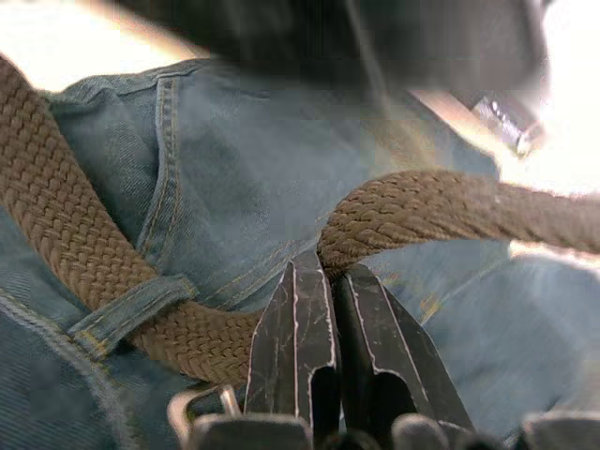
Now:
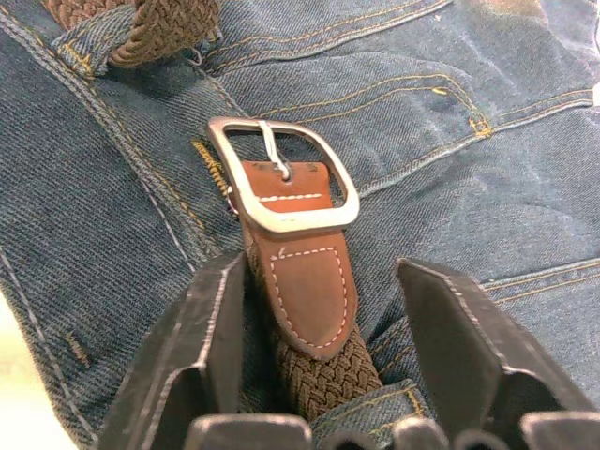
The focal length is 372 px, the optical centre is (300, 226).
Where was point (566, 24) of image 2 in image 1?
hidden
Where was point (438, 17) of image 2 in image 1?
hidden
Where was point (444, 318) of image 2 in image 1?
on the gripper
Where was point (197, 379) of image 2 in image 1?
on the gripper
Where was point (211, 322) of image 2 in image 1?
on the gripper
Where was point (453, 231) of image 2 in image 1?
hidden
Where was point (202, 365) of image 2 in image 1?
on the gripper
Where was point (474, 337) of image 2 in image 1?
on the gripper
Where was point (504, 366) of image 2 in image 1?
on the gripper
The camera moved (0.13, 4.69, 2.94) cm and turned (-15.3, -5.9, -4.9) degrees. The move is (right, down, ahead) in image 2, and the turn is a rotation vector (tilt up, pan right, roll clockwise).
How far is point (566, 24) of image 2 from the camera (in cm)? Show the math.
Match in image 1: hidden, so can't triangulate
Depth by eye ≈ 29.0 cm
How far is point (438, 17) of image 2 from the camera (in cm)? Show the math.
Match in image 1: hidden, so can't triangulate
Depth by eye ≈ 20.7 cm
